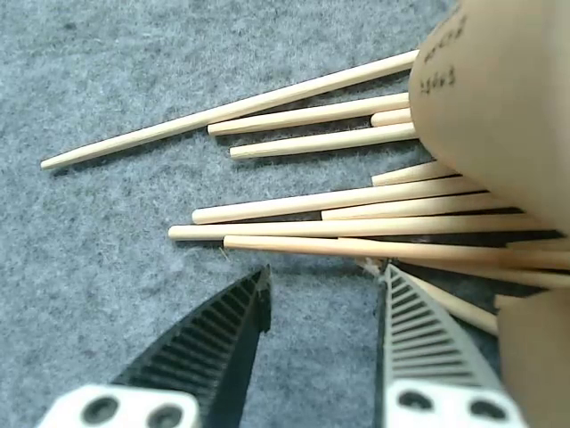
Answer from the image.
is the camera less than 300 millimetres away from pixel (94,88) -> Yes.
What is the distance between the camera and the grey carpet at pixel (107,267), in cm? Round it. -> 16
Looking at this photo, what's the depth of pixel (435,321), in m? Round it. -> 0.09
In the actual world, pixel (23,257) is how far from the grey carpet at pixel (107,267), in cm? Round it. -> 4
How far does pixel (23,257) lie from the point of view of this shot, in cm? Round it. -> 17
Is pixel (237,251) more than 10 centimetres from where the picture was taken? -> Yes.
